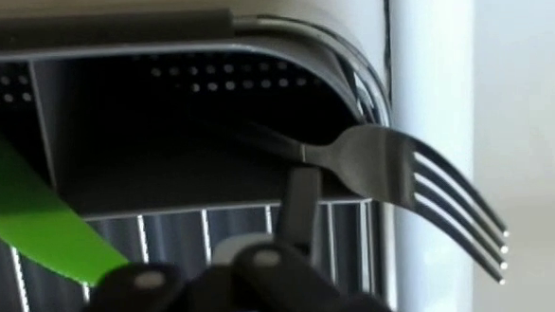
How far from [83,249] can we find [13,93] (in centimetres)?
11.5

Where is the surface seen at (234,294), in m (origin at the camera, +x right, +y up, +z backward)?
(-0.007, -0.023, -0.118)

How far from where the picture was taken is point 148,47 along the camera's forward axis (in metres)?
0.21

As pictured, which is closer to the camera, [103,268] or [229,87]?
[103,268]

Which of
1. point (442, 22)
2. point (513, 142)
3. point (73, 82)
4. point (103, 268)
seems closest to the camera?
point (103, 268)

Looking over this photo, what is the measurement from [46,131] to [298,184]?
110 millimetres

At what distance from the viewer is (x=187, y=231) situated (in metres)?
0.35

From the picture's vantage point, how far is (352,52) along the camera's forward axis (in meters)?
0.25

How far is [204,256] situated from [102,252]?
142 mm

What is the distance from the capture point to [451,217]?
0.21 metres

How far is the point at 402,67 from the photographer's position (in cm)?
35.8

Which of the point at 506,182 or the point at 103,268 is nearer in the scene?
the point at 103,268

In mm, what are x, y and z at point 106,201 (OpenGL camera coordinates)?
(-54, -14, -231)

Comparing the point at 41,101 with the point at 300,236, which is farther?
the point at 41,101

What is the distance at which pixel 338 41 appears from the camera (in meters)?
0.25

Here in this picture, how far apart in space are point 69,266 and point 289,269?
0.368 feet

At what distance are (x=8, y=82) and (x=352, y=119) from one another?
0.505 ft

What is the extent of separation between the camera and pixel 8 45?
0.701ft

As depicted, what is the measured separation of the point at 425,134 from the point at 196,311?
26.7 centimetres

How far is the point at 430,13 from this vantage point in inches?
13.63

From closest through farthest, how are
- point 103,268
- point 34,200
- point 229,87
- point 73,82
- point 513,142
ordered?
point 103,268 → point 34,200 → point 73,82 → point 229,87 → point 513,142

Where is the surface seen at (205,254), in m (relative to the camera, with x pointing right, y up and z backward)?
(-0.035, -0.049, -0.354)

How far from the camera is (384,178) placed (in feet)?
0.69
